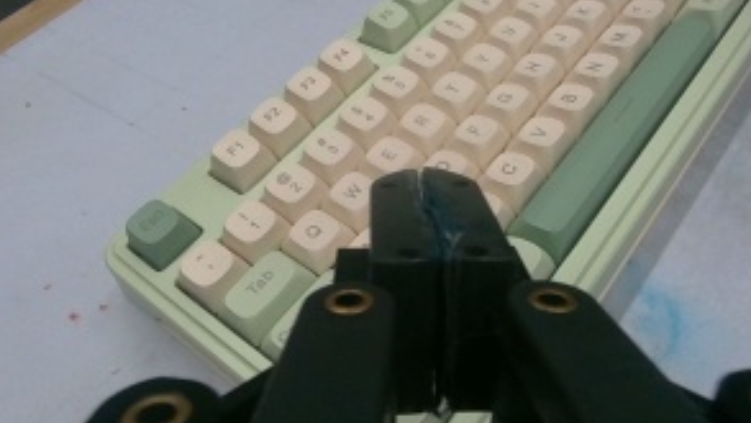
> How far off is the keyboard from whoever took this picture (mm)? Digits only.
198
> From this photo, how wide is the green space bar (mm)? Digits only.
16
